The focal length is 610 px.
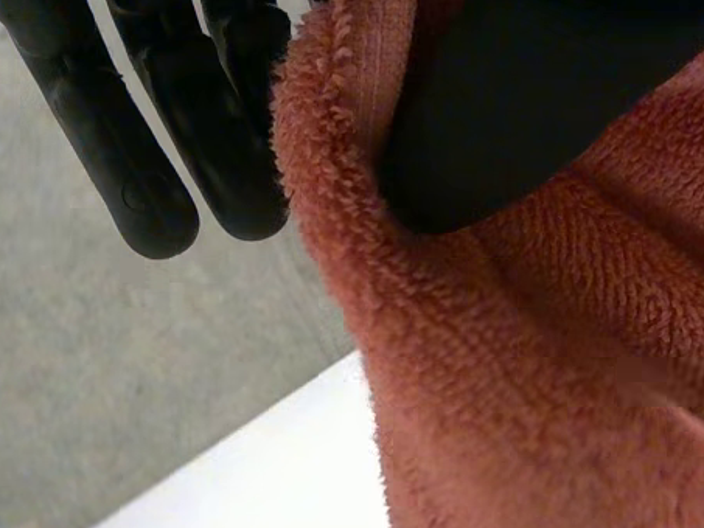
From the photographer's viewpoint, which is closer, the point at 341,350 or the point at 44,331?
the point at 44,331

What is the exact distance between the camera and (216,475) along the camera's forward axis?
616 millimetres

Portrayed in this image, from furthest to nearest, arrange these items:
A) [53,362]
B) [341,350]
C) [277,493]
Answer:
[341,350], [53,362], [277,493]

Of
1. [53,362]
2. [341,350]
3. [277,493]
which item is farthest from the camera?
[341,350]

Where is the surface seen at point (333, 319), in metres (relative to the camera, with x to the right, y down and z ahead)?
(-0.023, 0.066, 0.734)

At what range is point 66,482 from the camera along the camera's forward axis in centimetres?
63.9

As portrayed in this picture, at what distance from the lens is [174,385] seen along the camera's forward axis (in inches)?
26.47

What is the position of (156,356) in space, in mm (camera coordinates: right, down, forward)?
(-215, 101, 662)

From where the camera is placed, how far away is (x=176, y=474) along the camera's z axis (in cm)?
66.9

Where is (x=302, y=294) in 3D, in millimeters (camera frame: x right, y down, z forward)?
(-59, 35, 718)

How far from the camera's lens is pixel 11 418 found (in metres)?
0.614

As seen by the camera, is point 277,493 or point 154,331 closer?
point 277,493

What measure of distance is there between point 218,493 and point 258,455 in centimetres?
5.3

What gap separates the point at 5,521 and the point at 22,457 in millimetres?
68

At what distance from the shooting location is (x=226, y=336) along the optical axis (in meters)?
0.688

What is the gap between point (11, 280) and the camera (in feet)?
1.976

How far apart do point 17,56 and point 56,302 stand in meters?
0.253

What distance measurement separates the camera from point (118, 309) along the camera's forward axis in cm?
64.3

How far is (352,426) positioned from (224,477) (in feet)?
0.478

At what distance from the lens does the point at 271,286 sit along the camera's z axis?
0.703m

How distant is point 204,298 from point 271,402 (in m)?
0.146

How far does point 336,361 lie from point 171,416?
0.655ft
